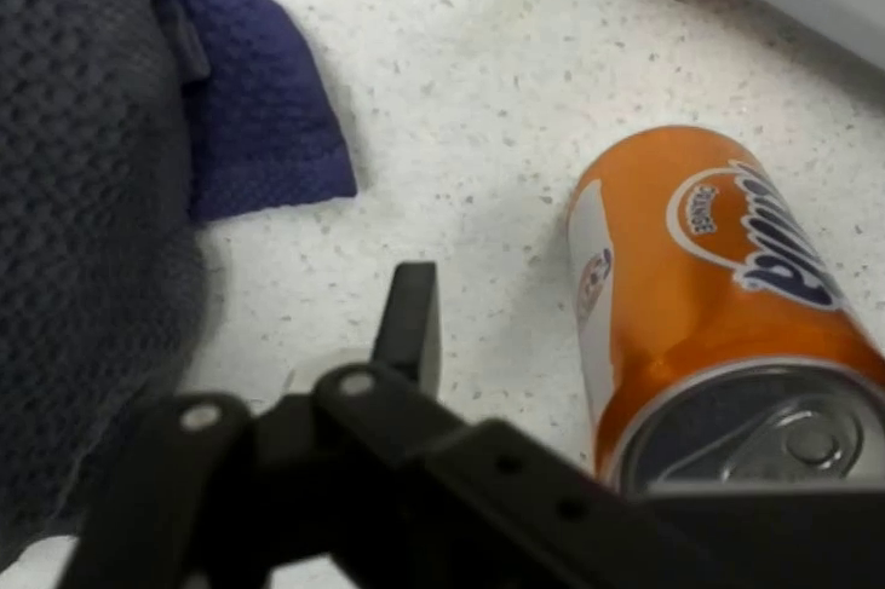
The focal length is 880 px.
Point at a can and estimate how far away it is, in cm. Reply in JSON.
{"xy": [747, 392], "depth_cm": 14.4}
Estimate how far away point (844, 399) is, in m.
0.14
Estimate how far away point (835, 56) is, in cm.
22.5
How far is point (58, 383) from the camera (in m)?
0.19
